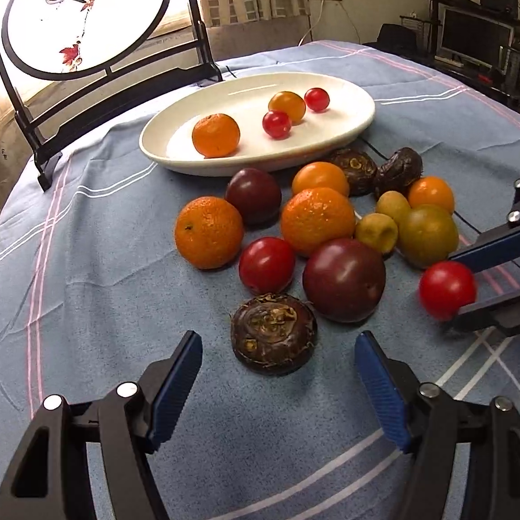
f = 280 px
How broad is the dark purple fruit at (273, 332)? Maybe 40mm.
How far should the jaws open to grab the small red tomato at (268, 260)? It's about 30mm across.
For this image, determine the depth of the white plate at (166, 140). Estimated at 268mm.
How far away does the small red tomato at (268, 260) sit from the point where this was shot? That's 140mm.
